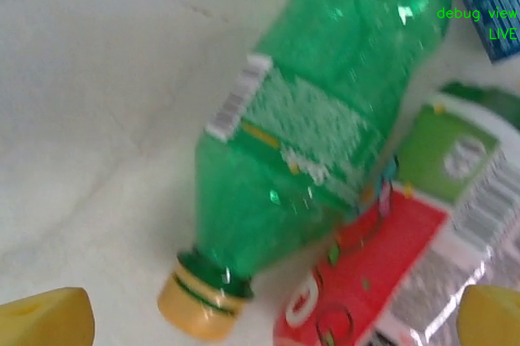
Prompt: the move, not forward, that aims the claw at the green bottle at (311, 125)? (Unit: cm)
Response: 1.2 cm right, 2.1 cm up

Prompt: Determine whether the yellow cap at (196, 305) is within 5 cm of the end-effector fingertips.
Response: no

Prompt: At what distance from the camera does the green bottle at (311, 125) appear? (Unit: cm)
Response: 13.2 cm

